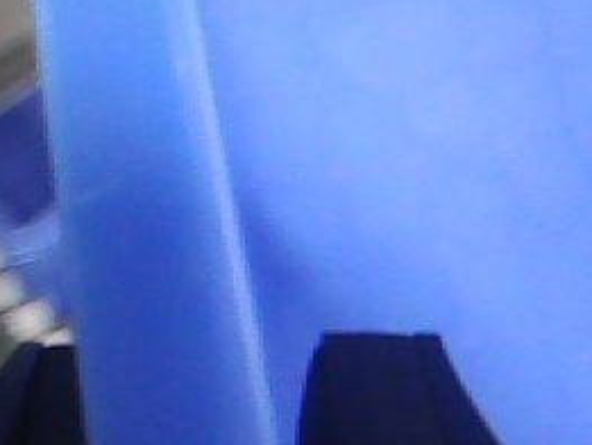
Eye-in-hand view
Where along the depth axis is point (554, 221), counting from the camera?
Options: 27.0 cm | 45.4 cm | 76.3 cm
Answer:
27.0 cm
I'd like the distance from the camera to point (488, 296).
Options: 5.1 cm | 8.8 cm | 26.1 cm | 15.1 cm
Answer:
26.1 cm
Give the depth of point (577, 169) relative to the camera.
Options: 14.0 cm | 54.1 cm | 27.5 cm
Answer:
27.5 cm
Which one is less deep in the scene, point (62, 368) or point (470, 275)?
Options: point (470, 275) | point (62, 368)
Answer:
point (62, 368)
